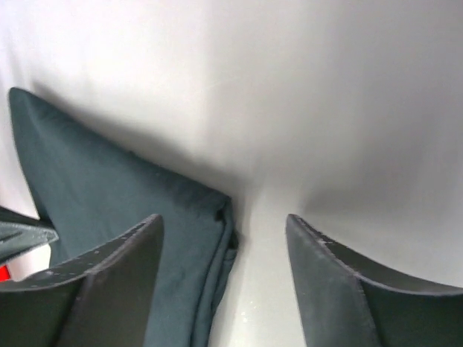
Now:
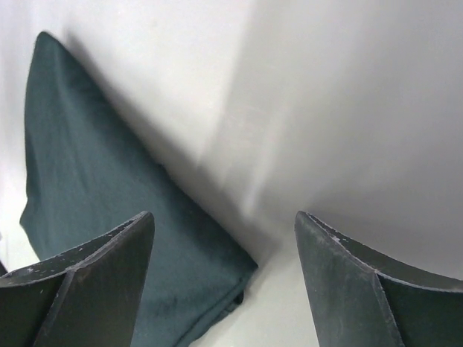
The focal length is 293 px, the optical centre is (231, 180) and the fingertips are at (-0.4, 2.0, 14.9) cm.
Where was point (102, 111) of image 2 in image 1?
[68, 127]
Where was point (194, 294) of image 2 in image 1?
[194, 257]
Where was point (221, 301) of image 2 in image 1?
[217, 251]
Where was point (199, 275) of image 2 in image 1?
[191, 235]
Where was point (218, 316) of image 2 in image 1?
[221, 270]
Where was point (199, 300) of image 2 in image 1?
[198, 259]
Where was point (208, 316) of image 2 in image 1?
[212, 272]
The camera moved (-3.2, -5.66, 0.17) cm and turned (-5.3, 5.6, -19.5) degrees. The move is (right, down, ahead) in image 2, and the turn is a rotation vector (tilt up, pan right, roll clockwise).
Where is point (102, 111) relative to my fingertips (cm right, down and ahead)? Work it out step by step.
In image 1: (68, 127)
Lens distortion: small
With the camera's turn undone = (68, 127) rotated by (5.3, -5.6, 19.5) degrees = (58, 33)
Shift in y = 33 - 111 = -78 px
Pixels from centre = 33 - 180 = -147 px
Depth = (focal length * move down - pixels from centre * move ahead) / shift = (293 * (-5.66) - (-147) * 0.17) / (-78) = (-1658.38 - (-24.99)) / (-78) = -1633.39 / (-78) = 20.9 cm
Right of the camera = (x - centre x) * depth / focal length = (102 - 231) * 20.9 / 293 = -9.2 cm
Down from the camera = (y - centre y) * depth / focal length = (111 - 180) * 20.9 / 293 = -4.9 cm
From the fingertips = (right, down, depth) - fingertips = (-9.2, -4.9, 20.9) - (-0.4, 2.0, 14.9) = (-8.8, -6.9, 6.0) cm
Between the fingers? no
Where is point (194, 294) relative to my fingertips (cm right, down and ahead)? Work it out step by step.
In image 1: (194, 257)
Lens distortion: small
With the camera's turn undone = (194, 257) rotated by (5.3, -5.6, 19.5) degrees = (147, 209)
Shift in y = 209 - 294 = -85 px
Pixels from centre = 209 - 180 = 29 px
Depth = (focal length * move down - pixels from centre * move ahead) / shift = (293 * (-5.66) - 29 * 0.17) / (-85) = (-1658.38 - 4.93) / (-85) = -1663.31 / (-85) = 19.6 cm
Right of the camera = (x - centre x) * depth / focal length = (194 - 231) * 19.6 / 293 = -2.5 cm
Down from the camera = (y - centre y) * depth / focal length = (294 - 180) * 19.6 / 293 = 7.6 cm
From the fingertips = (right, down, depth) - fingertips = (-2.5, 7.6, 19.6) - (-0.4, 2.0, 14.9) = (-2.1, 5.6, 4.7) cm
Between the fingers? no
